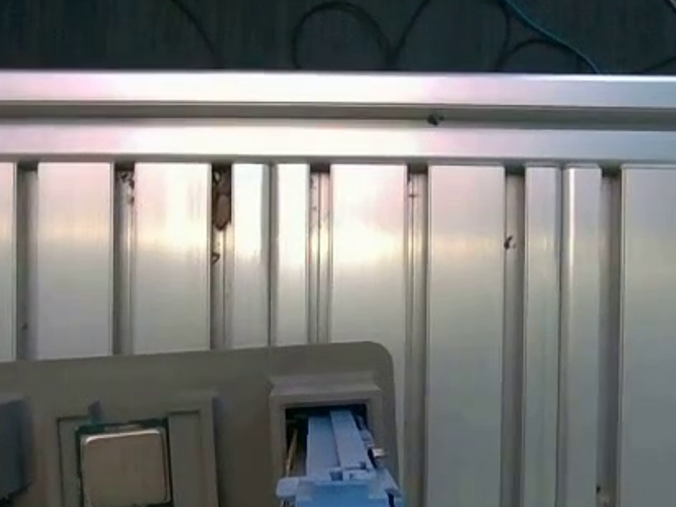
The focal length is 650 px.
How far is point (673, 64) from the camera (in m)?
1.10
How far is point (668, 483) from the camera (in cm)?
26.7
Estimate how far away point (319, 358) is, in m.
0.26
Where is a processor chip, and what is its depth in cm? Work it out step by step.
Pixel: (125, 479)
Edges: (81, 473), (166, 467)
Size in pixels = √((166 - 81)² + (473 - 467)²) = 85 px
Real size ≈ 3.2 cm
Depth = focal length · real size / size in pixels = 650 · 3.2 / 85 = 24.5 cm
